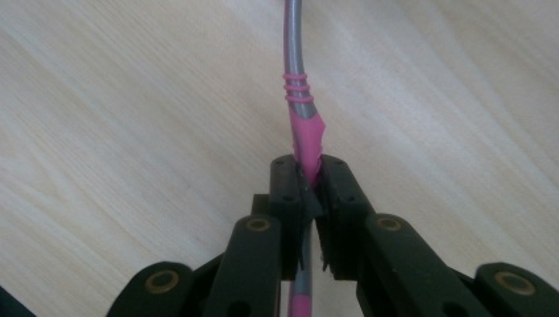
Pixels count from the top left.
Point 375,86 is at a depth of 138 millimeters.
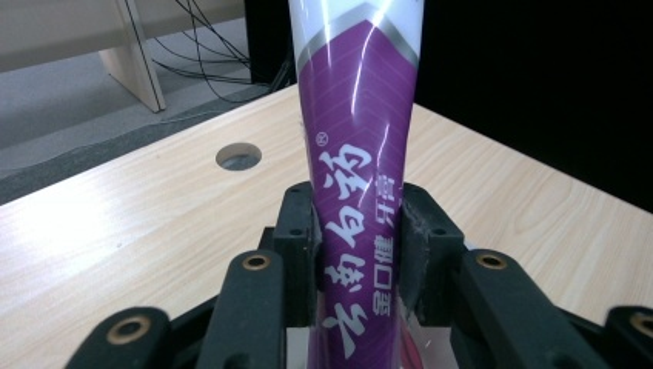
Point 62,126 is at a depth of 1424 millimeters.
